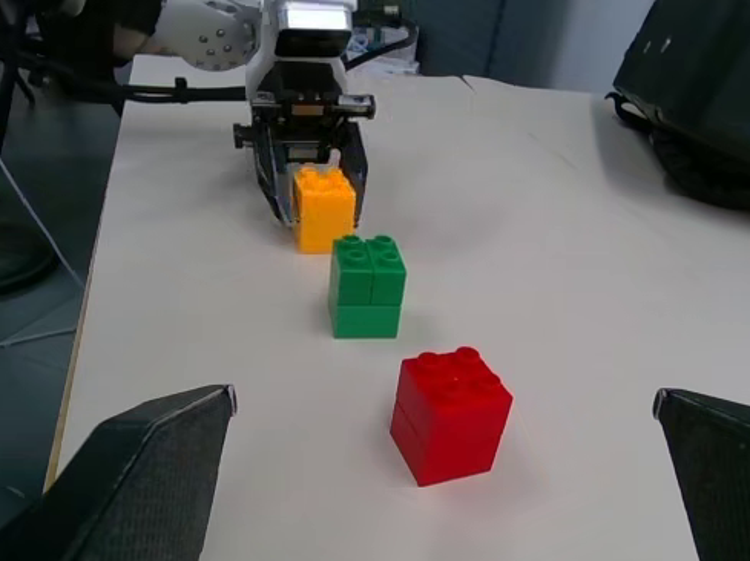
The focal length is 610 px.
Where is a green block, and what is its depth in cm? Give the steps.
Pixel: (353, 322)
Edge pixels: (332, 321), (399, 321)
Size in pixels = 399 - 332 = 67 px
Actual size ≈ 3.3 cm
Depth = focal length × actual size / size in pixels = 610 × 3.3 / 67 = 30.0 cm
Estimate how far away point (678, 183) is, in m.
0.575
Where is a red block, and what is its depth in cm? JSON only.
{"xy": [453, 406], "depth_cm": 21.8}
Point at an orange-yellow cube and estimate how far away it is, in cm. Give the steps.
Pixel: (322, 192)
Edge pixels: (325, 170), (325, 252)
Size in pixels = 252 - 170 = 82 px
Actual size ≈ 4.7 cm
Depth = focal length × actual size / size in pixels = 610 × 4.7 / 82 = 35.0 cm
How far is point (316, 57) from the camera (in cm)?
35.7
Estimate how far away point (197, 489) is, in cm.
8.5
